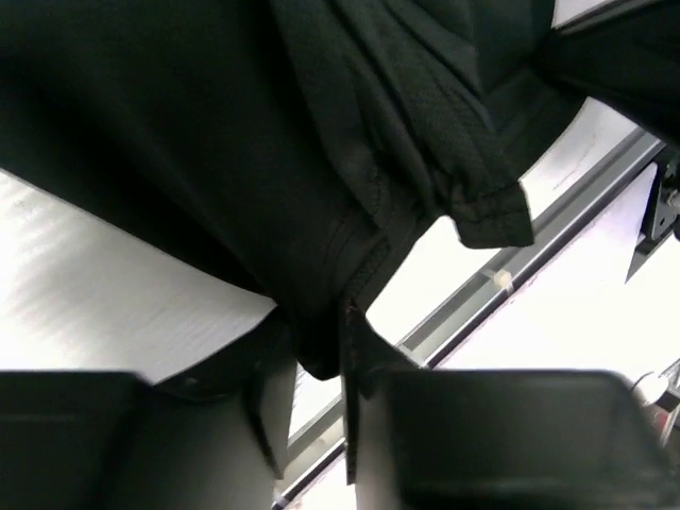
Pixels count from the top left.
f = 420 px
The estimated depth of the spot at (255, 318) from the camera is 14 cm.
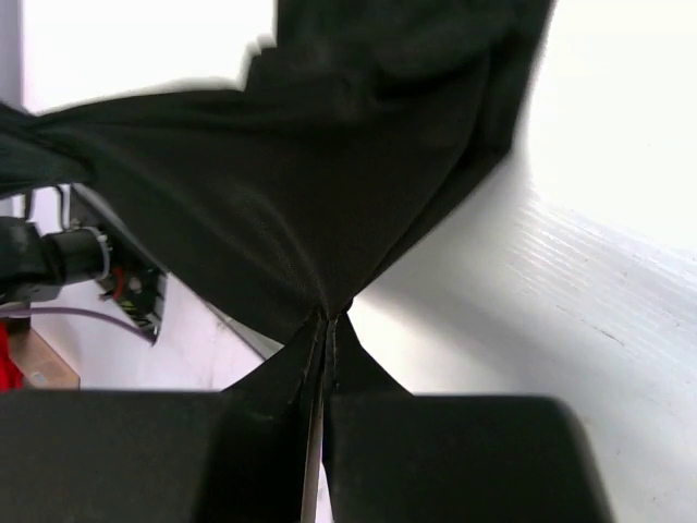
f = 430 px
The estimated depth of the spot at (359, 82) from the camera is 26 cm.
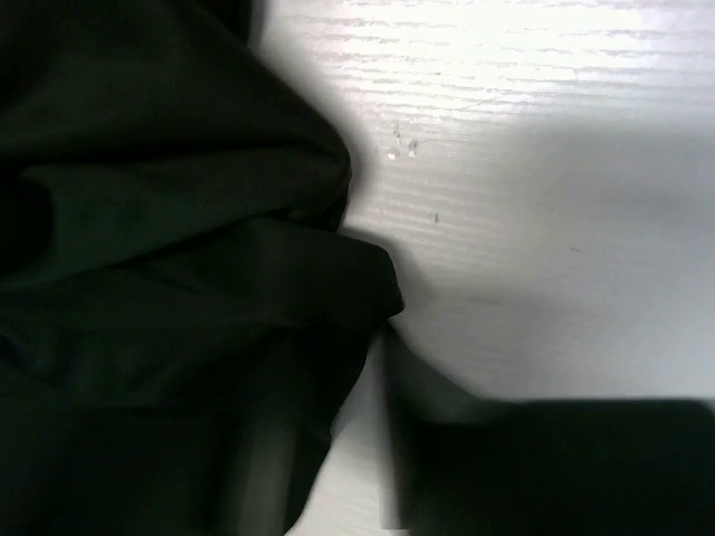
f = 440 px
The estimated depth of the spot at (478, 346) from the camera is 14 cm.
